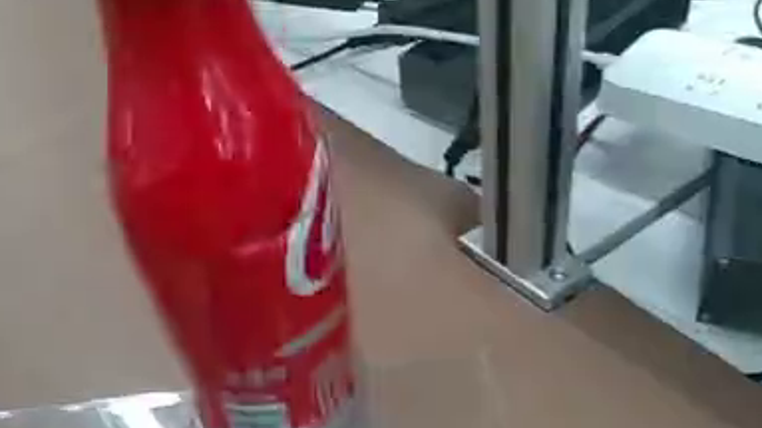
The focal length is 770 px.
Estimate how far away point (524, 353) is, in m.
0.449
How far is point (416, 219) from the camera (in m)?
0.551
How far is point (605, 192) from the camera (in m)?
0.546
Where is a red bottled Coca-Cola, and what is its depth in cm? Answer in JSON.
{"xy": [227, 210], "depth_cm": 16.2}
